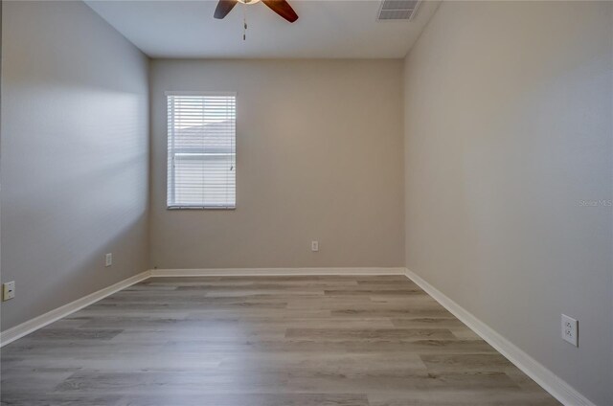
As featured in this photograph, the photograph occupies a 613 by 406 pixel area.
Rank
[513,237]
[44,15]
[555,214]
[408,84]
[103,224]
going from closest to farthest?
[555,214], [513,237], [44,15], [103,224], [408,84]

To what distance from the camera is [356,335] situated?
6.15ft

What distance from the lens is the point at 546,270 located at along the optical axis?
1361 mm

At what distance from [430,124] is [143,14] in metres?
2.93

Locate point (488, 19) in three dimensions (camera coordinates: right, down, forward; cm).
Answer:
(119, -120, 182)

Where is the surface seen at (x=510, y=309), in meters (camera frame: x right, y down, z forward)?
(1.19, 0.62, 1.62)

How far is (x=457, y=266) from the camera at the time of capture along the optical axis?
2223 mm

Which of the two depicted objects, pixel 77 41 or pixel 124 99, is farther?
pixel 124 99

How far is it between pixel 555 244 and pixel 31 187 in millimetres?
3202

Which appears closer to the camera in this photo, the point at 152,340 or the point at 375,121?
the point at 152,340

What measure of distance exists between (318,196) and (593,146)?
8.27 feet

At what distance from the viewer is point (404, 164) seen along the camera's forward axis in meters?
3.39

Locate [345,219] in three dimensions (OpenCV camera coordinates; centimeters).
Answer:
(48, 21, 343)

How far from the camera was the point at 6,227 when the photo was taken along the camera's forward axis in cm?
179

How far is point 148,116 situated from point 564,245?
156 inches

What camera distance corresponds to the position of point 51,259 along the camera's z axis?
6.94 feet

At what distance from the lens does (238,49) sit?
3205mm

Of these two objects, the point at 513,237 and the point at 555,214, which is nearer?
the point at 555,214

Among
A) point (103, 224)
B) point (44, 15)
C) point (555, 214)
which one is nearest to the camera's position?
point (555, 214)

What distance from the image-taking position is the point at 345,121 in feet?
11.2

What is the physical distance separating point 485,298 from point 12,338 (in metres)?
3.14

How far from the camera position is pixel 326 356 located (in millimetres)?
1618

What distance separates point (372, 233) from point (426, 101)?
62.1 inches
